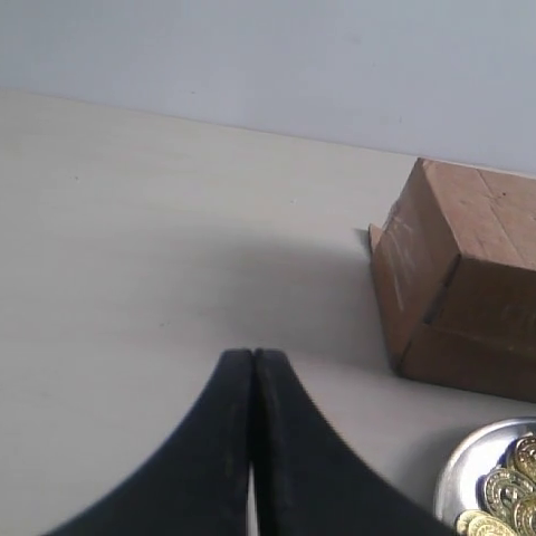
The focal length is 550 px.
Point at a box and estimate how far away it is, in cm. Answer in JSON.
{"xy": [500, 300], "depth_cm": 32.8}
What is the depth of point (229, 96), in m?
0.66
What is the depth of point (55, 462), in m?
0.28
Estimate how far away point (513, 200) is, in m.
0.39
